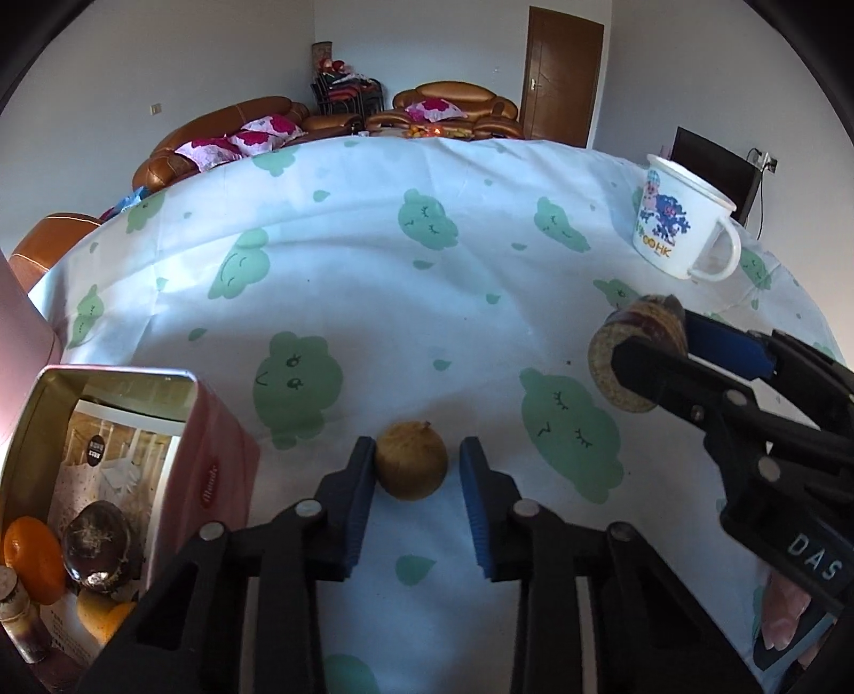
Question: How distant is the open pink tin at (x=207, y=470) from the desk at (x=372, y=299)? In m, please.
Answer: 0.129 metres

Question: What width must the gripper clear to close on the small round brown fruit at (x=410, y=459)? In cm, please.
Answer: 2.5 centimetres

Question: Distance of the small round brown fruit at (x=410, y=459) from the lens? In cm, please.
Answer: 10.2 centimetres

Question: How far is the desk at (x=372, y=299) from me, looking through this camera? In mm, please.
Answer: 184 millimetres

